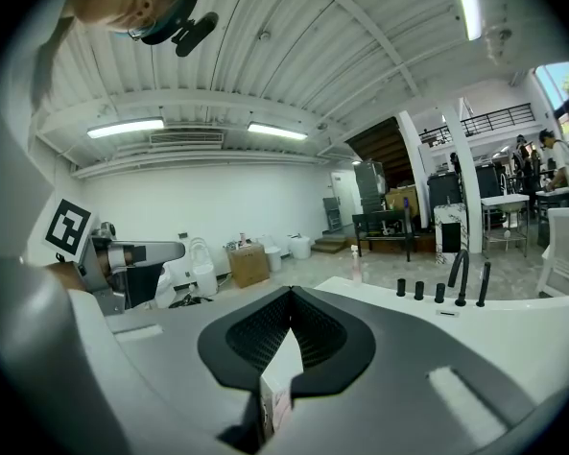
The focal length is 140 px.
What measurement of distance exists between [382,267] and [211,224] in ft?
10.653

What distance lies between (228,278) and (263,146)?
10.232ft

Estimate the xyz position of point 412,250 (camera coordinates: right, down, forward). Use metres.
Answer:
(2.357, 0.469, 2.138)

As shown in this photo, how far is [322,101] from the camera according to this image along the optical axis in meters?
1.856

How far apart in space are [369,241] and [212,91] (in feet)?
12.500

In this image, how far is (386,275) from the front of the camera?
1770mm

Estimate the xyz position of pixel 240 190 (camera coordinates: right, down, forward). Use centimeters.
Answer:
(-100.0, -82.0, 313.2)

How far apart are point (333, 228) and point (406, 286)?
300.0cm

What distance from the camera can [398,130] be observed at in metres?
2.305

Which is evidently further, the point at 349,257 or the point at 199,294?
the point at 349,257

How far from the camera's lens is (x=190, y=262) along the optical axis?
260.6cm

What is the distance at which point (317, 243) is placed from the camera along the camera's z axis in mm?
4034

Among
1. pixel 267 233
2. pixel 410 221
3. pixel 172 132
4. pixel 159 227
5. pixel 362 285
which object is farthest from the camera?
pixel 267 233

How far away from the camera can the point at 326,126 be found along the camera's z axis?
2129 millimetres

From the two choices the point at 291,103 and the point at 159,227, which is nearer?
the point at 291,103

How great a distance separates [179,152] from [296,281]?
3022 mm

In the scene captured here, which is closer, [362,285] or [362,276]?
[362,285]

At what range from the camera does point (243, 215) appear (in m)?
3.166

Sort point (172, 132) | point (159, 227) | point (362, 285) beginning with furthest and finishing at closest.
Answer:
point (159, 227)
point (172, 132)
point (362, 285)

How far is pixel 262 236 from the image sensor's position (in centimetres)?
323.3

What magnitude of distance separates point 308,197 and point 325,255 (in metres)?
1.789

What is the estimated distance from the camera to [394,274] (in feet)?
5.641

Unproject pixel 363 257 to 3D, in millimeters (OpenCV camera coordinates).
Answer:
(1543, 620, 2618)
